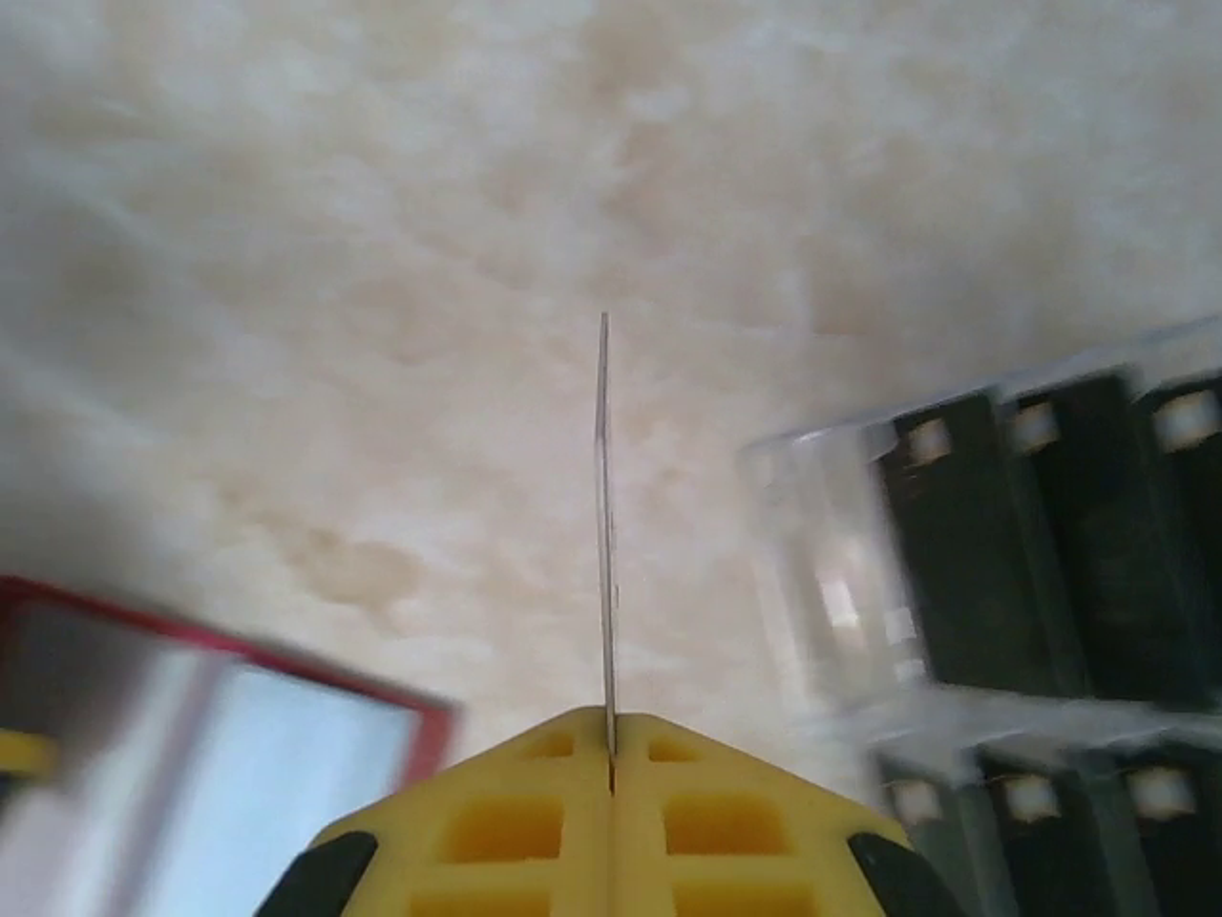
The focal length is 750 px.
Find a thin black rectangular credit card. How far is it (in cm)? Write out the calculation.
Location: (995, 625)
Edge pixels: (938, 406), (1011, 689)
Size in pixels = √((1011 - 938)² + (689 - 406)²) = 292 px
True size ≈ 8.5 cm
Distance from the camera = focal length · true size / size in pixels = 750 · 8.5 / 292 = 21.8 cm
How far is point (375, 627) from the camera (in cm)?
25.6
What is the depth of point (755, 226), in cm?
28.0
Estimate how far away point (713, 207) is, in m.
0.279
